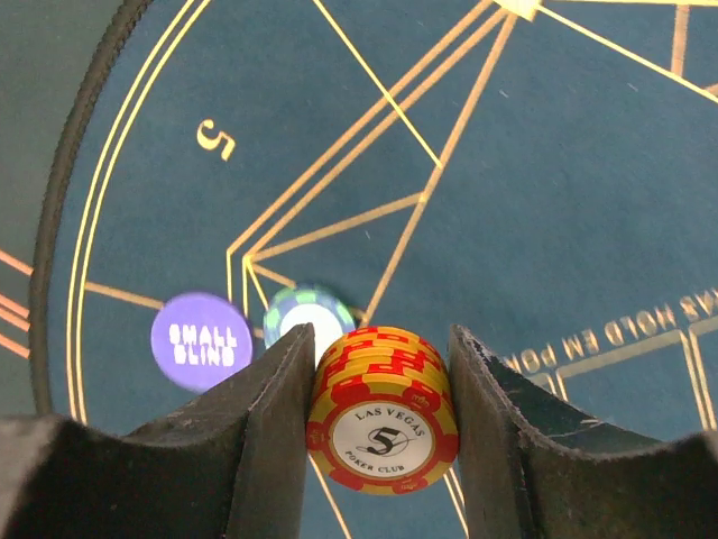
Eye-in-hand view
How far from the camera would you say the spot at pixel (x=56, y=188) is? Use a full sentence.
Along the camera's viewing axis, the spot at pixel (x=56, y=188) is 22.1 cm out.
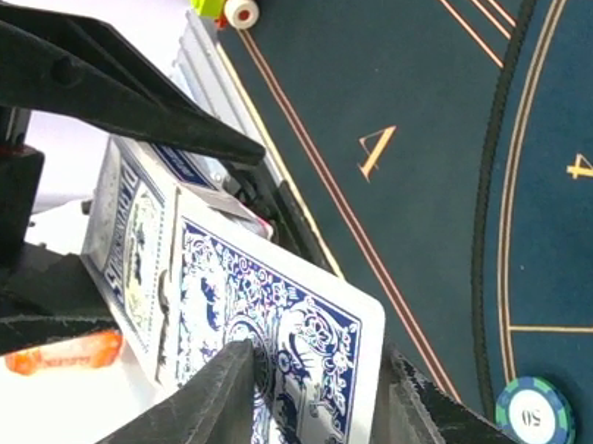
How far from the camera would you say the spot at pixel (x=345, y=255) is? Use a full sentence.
Along the camera's viewing axis, the spot at pixel (x=345, y=255) is 46.1 cm out.
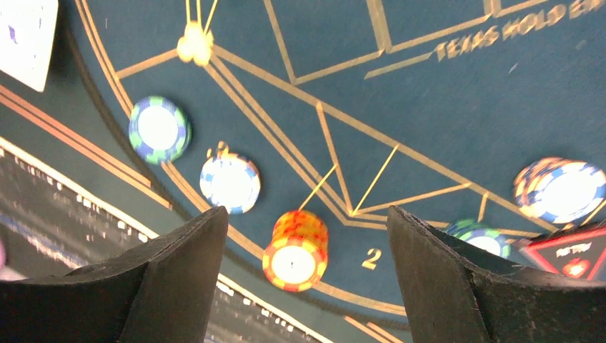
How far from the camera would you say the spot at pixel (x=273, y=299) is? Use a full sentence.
Along the camera's viewing axis, the spot at pixel (x=273, y=299) is 27.3 cm out.
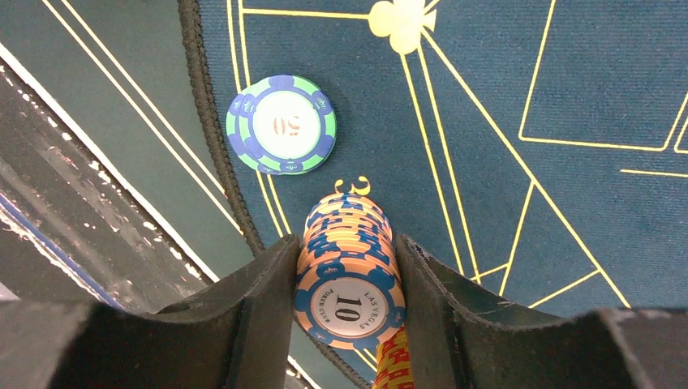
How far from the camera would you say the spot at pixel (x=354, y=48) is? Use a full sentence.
Along the camera's viewing axis, the spot at pixel (x=354, y=48) is 14.1 cm out.
